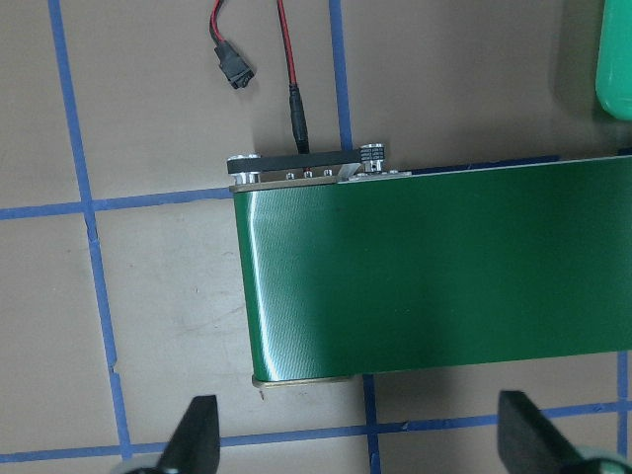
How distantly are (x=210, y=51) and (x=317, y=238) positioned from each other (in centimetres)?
19.2

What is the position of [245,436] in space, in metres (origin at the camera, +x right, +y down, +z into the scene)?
(-0.071, 0.192, 0.444)

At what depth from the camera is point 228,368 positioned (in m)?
0.435

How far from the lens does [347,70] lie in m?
0.396

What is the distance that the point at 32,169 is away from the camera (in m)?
0.410

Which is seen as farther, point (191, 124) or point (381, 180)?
point (191, 124)

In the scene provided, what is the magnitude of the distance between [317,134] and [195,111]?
0.109 m

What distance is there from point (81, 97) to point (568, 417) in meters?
0.537

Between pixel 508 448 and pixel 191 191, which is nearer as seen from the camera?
pixel 508 448

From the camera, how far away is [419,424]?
439 mm

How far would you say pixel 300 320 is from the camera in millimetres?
353

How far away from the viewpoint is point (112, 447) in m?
0.447

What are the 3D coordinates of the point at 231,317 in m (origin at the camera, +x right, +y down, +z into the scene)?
(-0.081, 0.074, 0.428)

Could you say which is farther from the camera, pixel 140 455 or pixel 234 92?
pixel 140 455

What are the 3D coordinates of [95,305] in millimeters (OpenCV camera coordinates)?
(-209, 62, 427)

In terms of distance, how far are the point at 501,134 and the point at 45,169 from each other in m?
0.406

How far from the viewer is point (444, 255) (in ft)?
1.134

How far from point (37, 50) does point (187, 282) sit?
239mm

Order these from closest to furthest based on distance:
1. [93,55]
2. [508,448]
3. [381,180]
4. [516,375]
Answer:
1. [508,448]
2. [381,180]
3. [93,55]
4. [516,375]

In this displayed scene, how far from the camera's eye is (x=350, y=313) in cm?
35.2

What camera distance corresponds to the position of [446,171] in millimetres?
406

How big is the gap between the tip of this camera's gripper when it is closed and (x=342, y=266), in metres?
0.191

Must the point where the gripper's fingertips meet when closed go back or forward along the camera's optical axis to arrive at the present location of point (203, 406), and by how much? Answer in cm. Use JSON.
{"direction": "back", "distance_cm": 2.4}

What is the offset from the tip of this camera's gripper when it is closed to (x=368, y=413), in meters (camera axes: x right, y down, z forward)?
(0.036, 0.110, 0.279)

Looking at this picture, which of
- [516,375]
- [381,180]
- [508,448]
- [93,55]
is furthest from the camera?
[516,375]

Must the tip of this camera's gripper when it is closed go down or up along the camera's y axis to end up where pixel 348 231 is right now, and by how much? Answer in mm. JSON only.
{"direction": "up", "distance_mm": 63}

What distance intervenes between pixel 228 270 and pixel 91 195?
140mm
